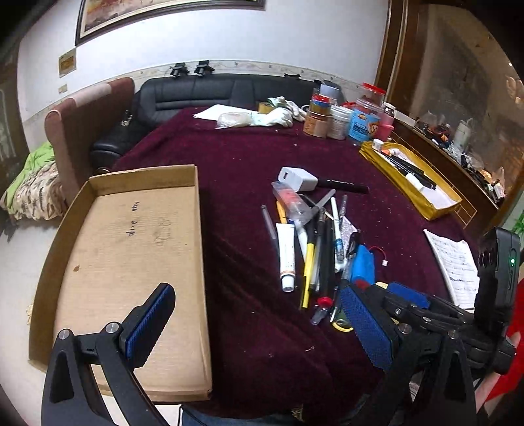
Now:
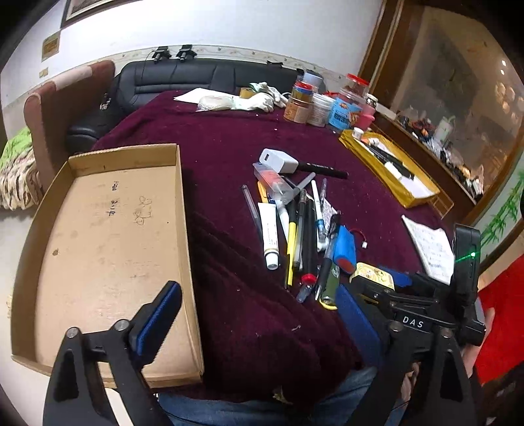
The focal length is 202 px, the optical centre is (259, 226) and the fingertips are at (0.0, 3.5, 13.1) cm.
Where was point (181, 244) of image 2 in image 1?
[197, 265]
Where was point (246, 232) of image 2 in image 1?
[264, 253]
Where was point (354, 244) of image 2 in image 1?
[373, 263]
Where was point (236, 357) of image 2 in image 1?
[249, 375]
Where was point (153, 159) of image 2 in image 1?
[172, 179]
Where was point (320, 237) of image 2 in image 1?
[338, 257]
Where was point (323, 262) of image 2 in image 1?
[340, 283]
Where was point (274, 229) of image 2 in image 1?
[292, 250]
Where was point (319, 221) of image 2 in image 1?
[337, 241]
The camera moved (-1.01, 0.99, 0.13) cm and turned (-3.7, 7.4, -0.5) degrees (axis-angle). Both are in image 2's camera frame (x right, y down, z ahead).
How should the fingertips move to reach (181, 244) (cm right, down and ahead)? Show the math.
In image 1: (197, 265)
Lens distortion: too large to triangulate
Depth ≈ 18.6 cm
Right of the camera ≈ -7.6 cm
Down from the camera ≈ 1.8 cm
Offset = (right, down, depth) - fingertips = (-7.6, 1.8, 18.6) - (0.0, 3.5, 13.1) = (-7.6, -1.7, 5.5) cm
Would closing now pinch that exact spot? no
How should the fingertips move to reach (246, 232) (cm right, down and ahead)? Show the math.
In image 1: (264, 253)
Lens distortion: small
Without the rotation = (264, 253) rotated by (3.7, -7.4, 0.5) degrees = (238, 240)
Parallax in x = 238 - 246 = -8 px, too small to triangulate
Depth ≈ 25.1 cm
Right of the camera = (x - centre x) × depth / focal length = (246 - 259) × 25.1 / 202 = -1.6 cm
Down from the camera = (y - centre y) × depth / focal length = (232 - 226) × 25.1 / 202 = 0.7 cm
Offset = (right, down, depth) - fingertips = (-1.6, 0.7, 25.1) - (0.0, 3.5, 13.1) = (-1.6, -2.8, 12.0) cm
Would closing now pinch that exact spot? no
